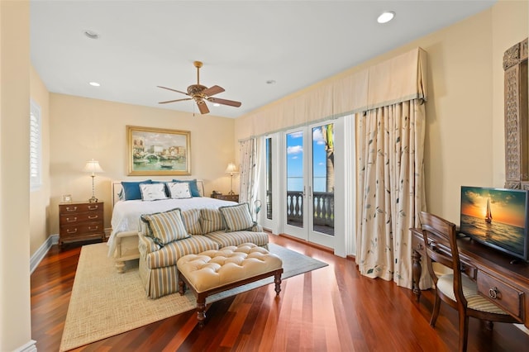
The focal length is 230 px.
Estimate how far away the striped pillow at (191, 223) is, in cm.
313.3
